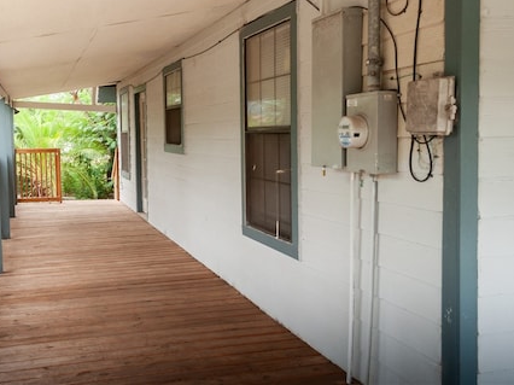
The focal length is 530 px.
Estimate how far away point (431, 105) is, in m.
2.086
